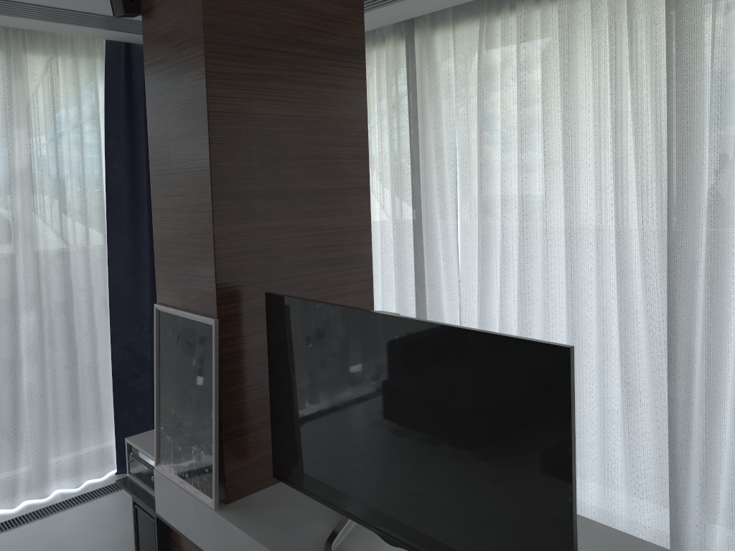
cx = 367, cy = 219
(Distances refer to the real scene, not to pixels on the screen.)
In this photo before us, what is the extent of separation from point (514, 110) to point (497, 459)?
194 centimetres

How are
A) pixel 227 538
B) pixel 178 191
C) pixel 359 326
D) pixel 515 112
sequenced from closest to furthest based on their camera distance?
1. pixel 359 326
2. pixel 227 538
3. pixel 178 191
4. pixel 515 112

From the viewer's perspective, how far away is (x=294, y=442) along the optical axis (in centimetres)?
227

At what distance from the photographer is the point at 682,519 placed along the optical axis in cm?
261

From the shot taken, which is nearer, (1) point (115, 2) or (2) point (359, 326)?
(2) point (359, 326)

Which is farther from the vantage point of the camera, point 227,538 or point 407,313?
point 407,313

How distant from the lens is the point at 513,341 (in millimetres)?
1565

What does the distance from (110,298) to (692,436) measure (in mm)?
3073

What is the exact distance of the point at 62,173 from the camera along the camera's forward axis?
349 cm

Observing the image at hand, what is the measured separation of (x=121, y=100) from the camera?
3.72 metres

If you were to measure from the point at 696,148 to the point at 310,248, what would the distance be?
1.58m

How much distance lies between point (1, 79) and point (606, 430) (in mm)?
3439

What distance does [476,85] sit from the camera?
327 centimetres

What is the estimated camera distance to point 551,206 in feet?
9.80

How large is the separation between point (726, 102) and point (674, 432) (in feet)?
4.40

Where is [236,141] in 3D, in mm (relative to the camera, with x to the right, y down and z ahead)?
(-488, -288, 2361)

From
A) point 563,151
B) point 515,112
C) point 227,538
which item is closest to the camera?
point 227,538

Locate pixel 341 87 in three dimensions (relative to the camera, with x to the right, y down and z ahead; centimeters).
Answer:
(-11, -56, 271)

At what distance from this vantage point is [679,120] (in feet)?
8.22

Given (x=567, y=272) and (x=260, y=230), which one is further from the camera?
(x=567, y=272)

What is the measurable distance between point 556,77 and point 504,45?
1.05 feet

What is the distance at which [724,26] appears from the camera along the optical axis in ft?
7.64

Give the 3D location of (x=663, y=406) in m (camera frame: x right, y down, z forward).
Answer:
(1.24, 0.79, 2.65)
